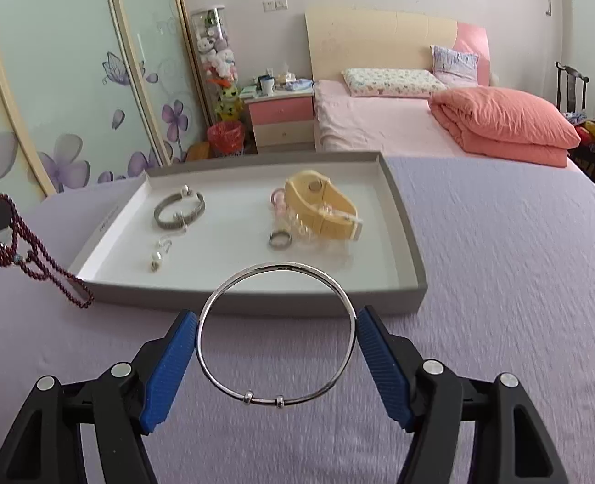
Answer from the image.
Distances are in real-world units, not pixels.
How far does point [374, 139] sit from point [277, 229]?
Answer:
about 98.7 centimetres
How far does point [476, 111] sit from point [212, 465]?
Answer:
about 124.8 centimetres
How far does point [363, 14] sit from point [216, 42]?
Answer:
about 105.4 centimetres
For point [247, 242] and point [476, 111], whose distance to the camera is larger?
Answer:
point [476, 111]
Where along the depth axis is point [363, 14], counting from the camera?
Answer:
about 148.5 centimetres
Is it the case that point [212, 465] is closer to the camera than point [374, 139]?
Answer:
yes
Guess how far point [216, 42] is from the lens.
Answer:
about 153.2 centimetres
